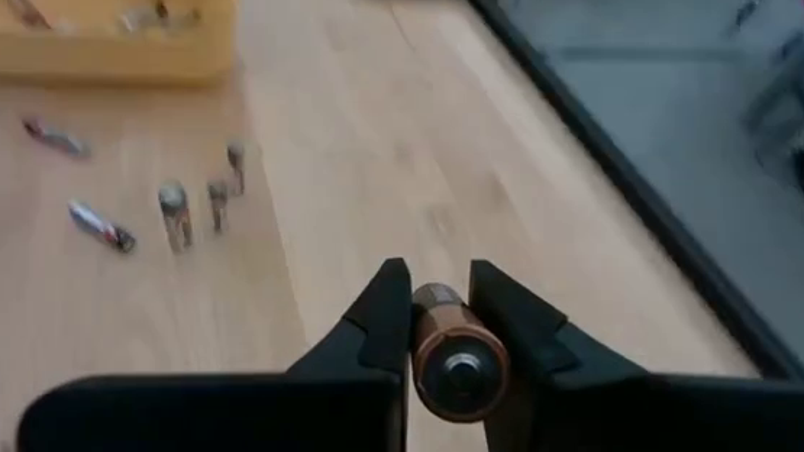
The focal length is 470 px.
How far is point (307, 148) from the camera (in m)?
0.366
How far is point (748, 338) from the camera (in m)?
0.333
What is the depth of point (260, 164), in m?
0.343
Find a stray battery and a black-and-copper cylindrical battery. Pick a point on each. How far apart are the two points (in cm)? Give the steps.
Stray battery: pixel (49, 135), depth ≈ 30.9 cm
Black-and-copper cylindrical battery: pixel (458, 351), depth ≈ 7.0 cm
Difference in the image plane ≈ 24.9 cm
Depth difference = 30.9 - 7.0 = 23.9 cm
Total distance = √(difference in the image plane² + depth difference²) = √(24.9² + 23.9²) = 34.5 cm
